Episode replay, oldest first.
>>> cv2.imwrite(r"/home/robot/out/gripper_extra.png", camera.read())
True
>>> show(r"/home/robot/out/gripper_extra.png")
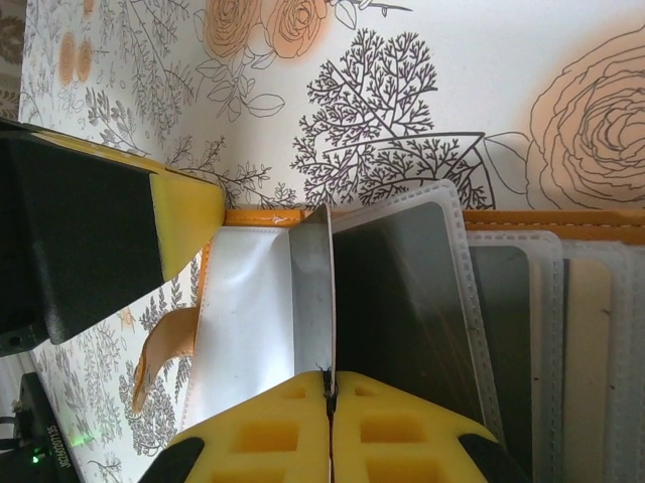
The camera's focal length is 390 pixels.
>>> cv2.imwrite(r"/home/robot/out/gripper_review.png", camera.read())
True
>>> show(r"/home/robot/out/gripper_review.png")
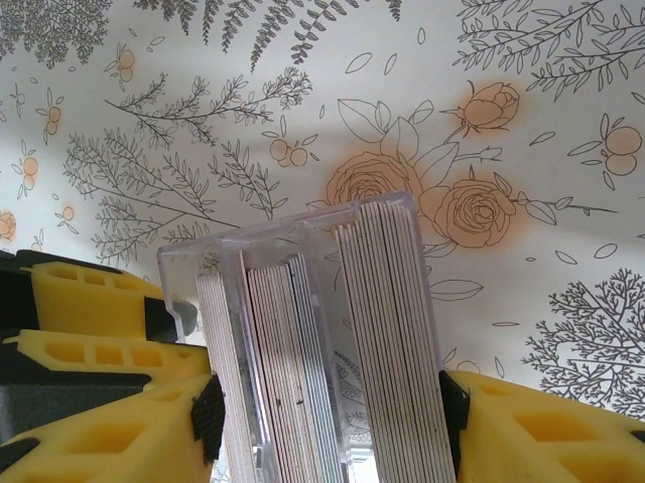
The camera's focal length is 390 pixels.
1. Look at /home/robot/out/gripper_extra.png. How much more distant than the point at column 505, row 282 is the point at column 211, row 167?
8 cm.
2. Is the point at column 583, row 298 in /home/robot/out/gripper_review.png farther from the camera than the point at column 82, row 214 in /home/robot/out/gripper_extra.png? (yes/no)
Yes.
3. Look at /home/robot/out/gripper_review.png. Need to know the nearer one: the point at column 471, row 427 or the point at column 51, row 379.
The point at column 471, row 427.
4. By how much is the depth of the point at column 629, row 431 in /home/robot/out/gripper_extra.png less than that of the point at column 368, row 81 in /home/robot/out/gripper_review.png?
9 cm.
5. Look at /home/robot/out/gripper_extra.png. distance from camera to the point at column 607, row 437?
7 cm.
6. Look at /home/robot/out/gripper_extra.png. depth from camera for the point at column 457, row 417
7 cm.
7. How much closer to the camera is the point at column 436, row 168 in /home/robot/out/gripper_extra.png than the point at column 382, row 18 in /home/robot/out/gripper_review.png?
6 cm.
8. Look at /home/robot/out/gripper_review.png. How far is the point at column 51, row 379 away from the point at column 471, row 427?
10 cm.
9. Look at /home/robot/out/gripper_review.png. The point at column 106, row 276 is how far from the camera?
17 cm.
